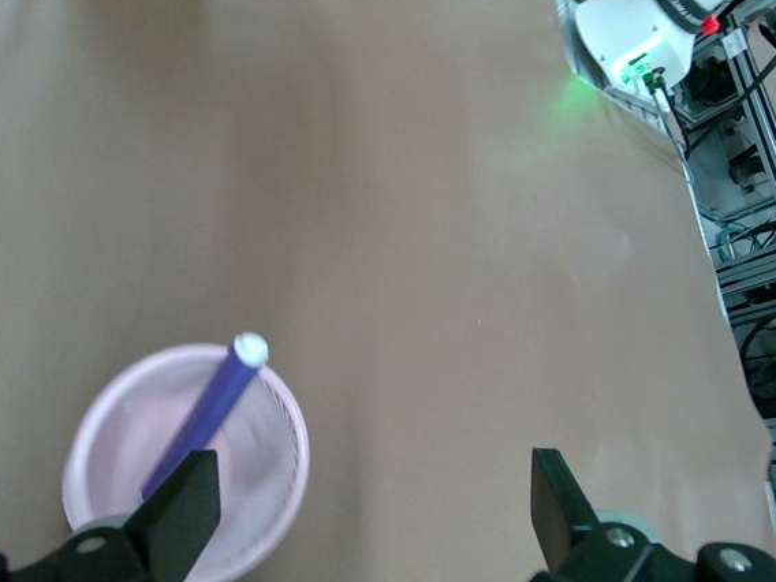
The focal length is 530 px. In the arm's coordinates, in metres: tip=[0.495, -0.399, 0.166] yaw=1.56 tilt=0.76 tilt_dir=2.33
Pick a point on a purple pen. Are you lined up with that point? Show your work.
Purple pen: at (249, 350)
Where the gripper would land, going straight down: (254, 472)
Error right in the picture ~ -0.033 m
Error up in the picture ~ 0.038 m
Picture right, in the arm's axes = (cos(yaw), sin(yaw)) = (cos(1.56), sin(1.56)) = (0.011, 1.000)
Picture up, in the arm's axes = (-sin(yaw), cos(yaw)) = (-1.000, 0.011)
Move = error right * picture right + error up * picture up = -0.033 * (0.011, 1.000) + 0.038 * (-1.000, 0.011) = (-0.038, -0.033) m
New position = tip + move = (0.495, -0.399) + (-0.038, -0.033) = (0.457, -0.432) m
Distance to move = sqrt((-0.038)**2 + (-0.033)**2) = 0.050 m
Lined up (within 0.02 m)? 0.050 >= 0.02, so no
